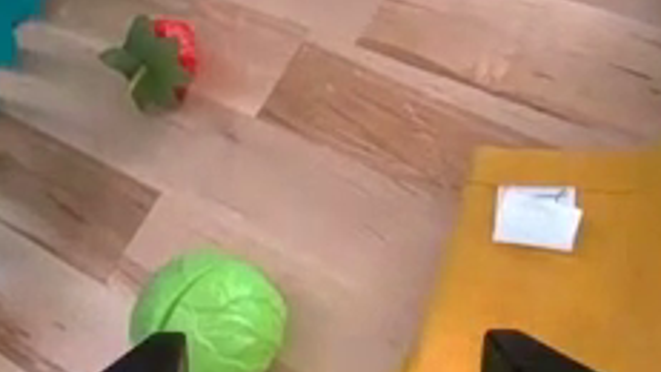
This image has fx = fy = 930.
Suppose another picture is butted against this photo's left edge. Is the green cabbage ball nearer that shared border than the opposite edge?
Answer:
Yes.
To tow the strawberry @ (158,55) further from the centre of the photo, which side of it should the rope be tied to, right or left?
Answer:
Left.
